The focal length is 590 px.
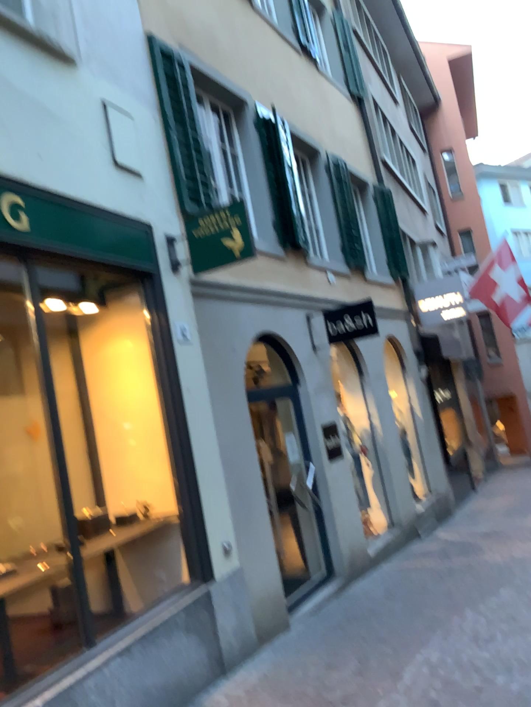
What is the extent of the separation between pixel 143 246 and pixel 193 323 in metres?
0.77

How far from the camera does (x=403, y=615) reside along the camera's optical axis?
454 cm

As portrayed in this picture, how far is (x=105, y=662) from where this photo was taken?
3.25m

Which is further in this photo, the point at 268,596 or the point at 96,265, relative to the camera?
the point at 268,596

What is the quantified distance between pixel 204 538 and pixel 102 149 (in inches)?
113

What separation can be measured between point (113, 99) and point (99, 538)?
10.3 ft

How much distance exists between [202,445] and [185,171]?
2161mm

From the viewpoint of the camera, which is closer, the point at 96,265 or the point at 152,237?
the point at 96,265

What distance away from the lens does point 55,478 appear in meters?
3.32

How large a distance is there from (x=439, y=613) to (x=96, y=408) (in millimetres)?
3014

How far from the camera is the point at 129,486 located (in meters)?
4.44

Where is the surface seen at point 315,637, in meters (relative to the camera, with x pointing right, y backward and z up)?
(0.39, -4.51, -2.23)

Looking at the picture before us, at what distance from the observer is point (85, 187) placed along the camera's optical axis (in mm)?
3877

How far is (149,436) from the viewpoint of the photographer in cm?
442

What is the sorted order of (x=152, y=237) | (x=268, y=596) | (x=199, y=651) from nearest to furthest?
(x=199, y=651)
(x=152, y=237)
(x=268, y=596)

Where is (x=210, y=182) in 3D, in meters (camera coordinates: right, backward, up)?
(-0.43, -4.72, 1.31)

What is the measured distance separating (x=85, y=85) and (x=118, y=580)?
3590 millimetres

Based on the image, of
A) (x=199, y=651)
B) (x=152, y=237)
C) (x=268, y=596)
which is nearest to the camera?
(x=199, y=651)

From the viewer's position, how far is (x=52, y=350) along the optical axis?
15.3 feet

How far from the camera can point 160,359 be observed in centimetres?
442

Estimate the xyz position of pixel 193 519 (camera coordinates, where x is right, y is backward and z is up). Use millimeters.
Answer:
(-512, -4293, -1260)

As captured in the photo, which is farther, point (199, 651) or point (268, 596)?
point (268, 596)

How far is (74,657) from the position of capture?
3.24 metres
